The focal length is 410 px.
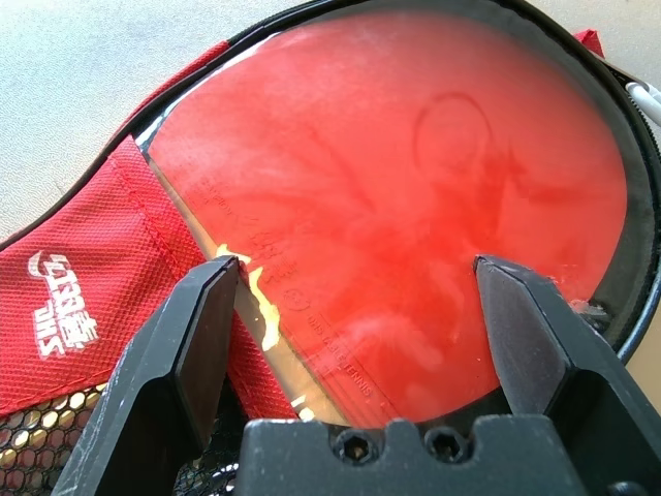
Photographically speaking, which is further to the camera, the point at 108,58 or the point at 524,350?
the point at 108,58

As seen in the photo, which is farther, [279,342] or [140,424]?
[279,342]

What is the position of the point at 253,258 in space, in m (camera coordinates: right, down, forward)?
(-0.020, 0.003, 0.114)

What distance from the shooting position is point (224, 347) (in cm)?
9.7

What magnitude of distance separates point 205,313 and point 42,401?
46 mm

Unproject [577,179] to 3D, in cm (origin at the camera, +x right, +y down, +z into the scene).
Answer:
(7.7, -2.1, 12.3)

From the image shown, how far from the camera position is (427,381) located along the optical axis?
104 millimetres

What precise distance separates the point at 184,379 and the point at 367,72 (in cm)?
11.2

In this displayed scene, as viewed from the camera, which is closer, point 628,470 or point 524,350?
point 628,470

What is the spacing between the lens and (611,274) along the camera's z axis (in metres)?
0.11

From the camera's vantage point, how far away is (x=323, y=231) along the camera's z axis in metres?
0.12

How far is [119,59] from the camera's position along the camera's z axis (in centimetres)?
15.7

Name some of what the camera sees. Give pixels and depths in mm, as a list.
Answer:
- ping-pong paddle (414, 196): 121 mm

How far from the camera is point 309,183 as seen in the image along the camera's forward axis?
0.406 ft

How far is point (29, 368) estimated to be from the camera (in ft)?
0.31

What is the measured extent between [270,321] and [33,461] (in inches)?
2.40

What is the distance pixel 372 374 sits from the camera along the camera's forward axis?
4.10 inches

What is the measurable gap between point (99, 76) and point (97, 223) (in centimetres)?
7.5
